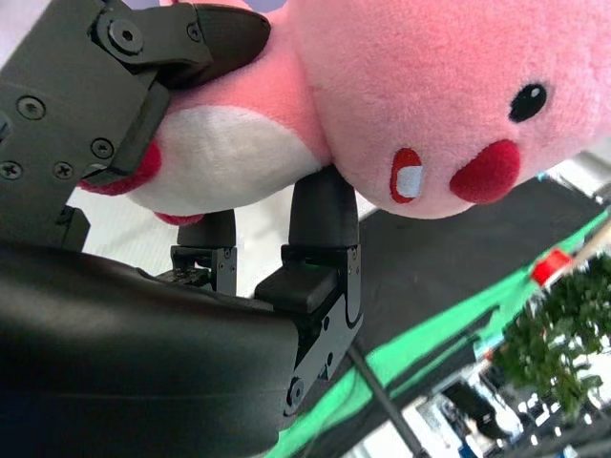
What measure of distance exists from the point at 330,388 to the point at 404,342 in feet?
0.545

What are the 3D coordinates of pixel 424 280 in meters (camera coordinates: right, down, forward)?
(0.237, 0.099, 0.770)

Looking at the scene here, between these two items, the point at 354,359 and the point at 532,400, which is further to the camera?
the point at 532,400

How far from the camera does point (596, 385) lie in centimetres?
309.6

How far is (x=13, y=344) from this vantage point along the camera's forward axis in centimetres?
4.9

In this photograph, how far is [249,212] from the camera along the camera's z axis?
366 millimetres

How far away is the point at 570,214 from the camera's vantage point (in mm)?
816

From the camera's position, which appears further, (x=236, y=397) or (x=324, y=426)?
(x=324, y=426)

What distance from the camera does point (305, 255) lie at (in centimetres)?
12.8

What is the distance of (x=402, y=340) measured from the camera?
714 mm

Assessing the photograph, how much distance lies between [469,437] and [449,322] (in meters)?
2.786

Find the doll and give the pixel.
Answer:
(430, 105)

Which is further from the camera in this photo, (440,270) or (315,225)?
(440,270)

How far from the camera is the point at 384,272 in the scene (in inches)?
30.90

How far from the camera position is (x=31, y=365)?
5.0cm

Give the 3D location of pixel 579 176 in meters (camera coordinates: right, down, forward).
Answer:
(1.032, -0.209, 1.419)

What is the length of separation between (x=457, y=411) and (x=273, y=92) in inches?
137.48

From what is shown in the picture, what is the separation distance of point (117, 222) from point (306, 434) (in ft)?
1.946
